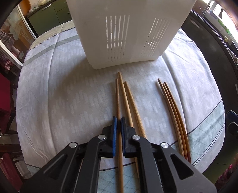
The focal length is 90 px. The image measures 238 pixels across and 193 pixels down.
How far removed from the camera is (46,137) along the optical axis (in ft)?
0.372

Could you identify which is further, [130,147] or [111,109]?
[111,109]

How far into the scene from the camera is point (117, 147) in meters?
0.119

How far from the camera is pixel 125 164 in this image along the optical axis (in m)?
0.112

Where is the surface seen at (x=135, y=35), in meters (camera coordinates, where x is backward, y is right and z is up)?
(-0.090, 0.021, 0.075)

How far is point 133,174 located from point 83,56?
9.03 inches

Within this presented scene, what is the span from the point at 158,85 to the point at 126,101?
0.208 ft

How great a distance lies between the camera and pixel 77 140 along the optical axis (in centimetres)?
11.8

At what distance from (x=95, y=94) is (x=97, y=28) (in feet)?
0.311

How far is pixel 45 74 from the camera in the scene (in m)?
0.145

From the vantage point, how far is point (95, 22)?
0.205ft

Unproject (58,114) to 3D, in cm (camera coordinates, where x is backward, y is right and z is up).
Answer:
(-12.6, -9.9, -2.9)

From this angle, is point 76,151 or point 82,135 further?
point 82,135

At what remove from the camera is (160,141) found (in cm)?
12.2

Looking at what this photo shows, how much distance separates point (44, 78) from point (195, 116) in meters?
0.324

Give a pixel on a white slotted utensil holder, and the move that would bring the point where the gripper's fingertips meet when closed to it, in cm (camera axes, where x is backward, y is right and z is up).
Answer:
(126, 37), offset (3.9, 1.0, 10.6)

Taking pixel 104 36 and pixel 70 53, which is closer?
pixel 104 36

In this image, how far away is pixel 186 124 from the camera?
0.427 ft
